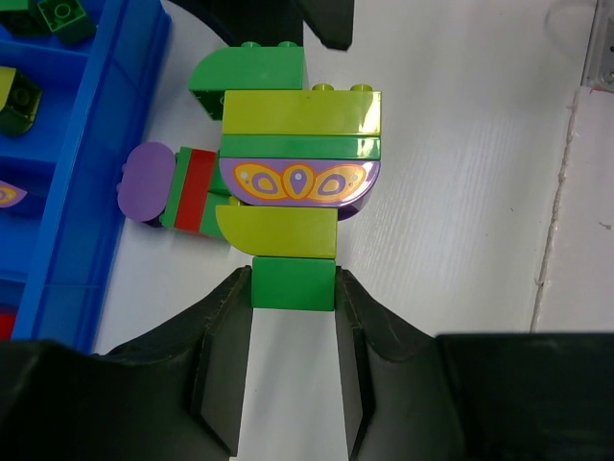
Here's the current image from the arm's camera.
Comparing pixel <554, 445> and pixel <370, 104>, the smaller distance from the camera belongs to pixel <554, 445>.
Comparing pixel <229, 334> and pixel <61, 214>, the smaller distance from the camera belongs to pixel <229, 334>.
Comparing pixel <460, 243> and pixel <362, 133>, the smaller distance from the camera belongs to pixel <362, 133>.
The camera sees pixel <228, 14> at a depth of 21 cm.
From pixel <228, 14> to pixel <370, 104> it is 12 cm.
